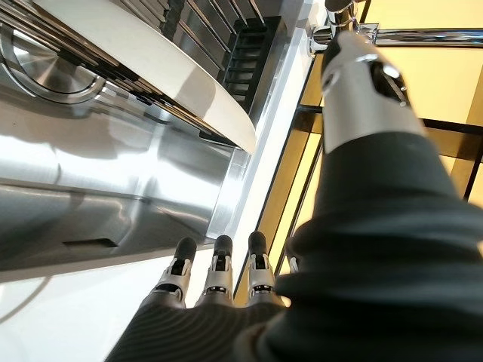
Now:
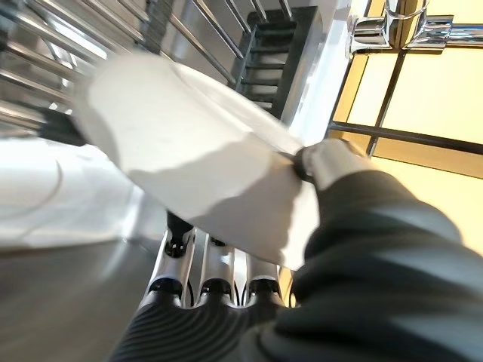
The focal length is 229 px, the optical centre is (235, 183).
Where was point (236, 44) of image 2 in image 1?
[225, 42]
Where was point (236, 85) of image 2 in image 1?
[225, 72]
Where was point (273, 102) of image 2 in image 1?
[250, 85]
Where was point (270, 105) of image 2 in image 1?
[247, 86]
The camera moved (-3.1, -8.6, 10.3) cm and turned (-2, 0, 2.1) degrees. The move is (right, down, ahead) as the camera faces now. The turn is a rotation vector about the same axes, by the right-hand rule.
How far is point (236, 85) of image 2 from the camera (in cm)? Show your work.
Same point in image 1: (225, 72)
Lens distortion: small
With the camera's turn undone = (225, 72) rotated by (2, 0, -2.1) degrees = (221, 62)
Disparity in y = 62 − 85 = -23 px
Pixels from centre = 62 − 183 = -121 px
Depth = (focal length × move down − pixels from centre × move ahead) ÷ disparity = (229 × (-8.6) − (-121) × 10.3) ÷ (-23) = (-1969.4 − (-1246.3)) ÷ (-23) = -723.1 ÷ (-23) = 31.4 cm
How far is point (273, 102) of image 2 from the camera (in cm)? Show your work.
Same point in image 1: (250, 85)
Lens distortion: small
With the camera's turn undone = (250, 85) rotated by (2, 0, -2.1) degrees = (246, 75)
Disparity in x = 246 − 273 = -27 px
Pixels from centre = 246 − 235 = 11 px
Depth = (focal length × move right − pixels from centre × move ahead) ÷ disparity = (229 × (-3.1) − 11 × 10.3) ÷ (-27) = (-709.9 − 113.3) ÷ (-27) = -823.2 ÷ (-27) = 30.5 cm
